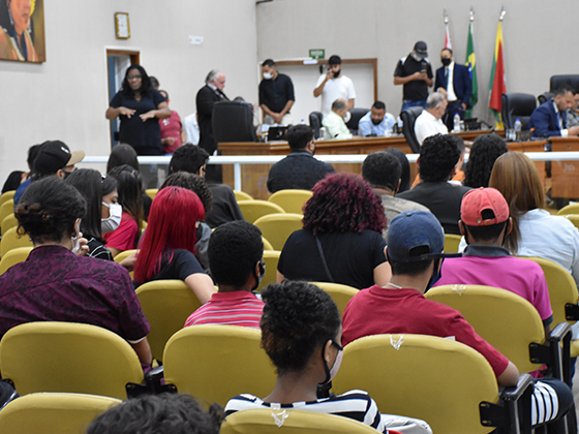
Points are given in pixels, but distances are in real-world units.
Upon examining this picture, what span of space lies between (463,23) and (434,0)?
0.63m

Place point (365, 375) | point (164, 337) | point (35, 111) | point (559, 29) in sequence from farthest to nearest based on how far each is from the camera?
point (559, 29)
point (35, 111)
point (164, 337)
point (365, 375)

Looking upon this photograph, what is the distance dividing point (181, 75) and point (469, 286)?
30.1 ft

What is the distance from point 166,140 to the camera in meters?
8.81

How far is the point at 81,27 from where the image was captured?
8936 mm

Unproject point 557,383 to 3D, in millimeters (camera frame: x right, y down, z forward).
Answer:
(814, 507, 2060)

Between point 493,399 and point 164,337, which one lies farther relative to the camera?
point 164,337

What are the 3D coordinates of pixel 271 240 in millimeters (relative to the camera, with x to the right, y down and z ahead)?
(-94, 120, 3501)

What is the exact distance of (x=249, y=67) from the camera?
1207cm

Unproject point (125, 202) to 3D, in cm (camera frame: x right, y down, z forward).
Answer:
(-82, -7, 337)

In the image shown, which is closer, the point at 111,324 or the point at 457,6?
the point at 111,324

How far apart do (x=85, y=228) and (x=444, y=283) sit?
151 centimetres

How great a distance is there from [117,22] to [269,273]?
7596 millimetres

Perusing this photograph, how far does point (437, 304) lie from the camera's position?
1750mm

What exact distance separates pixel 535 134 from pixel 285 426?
7071mm

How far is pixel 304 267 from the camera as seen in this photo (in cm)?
249

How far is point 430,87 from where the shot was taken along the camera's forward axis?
10.8 metres

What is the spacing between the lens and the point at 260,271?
2.06 m

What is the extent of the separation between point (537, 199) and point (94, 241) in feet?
5.79

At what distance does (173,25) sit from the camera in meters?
10.4

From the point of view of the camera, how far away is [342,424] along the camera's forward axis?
1.17 m

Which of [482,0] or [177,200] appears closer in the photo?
[177,200]

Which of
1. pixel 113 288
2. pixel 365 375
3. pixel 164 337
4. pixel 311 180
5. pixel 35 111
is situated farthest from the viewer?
pixel 35 111
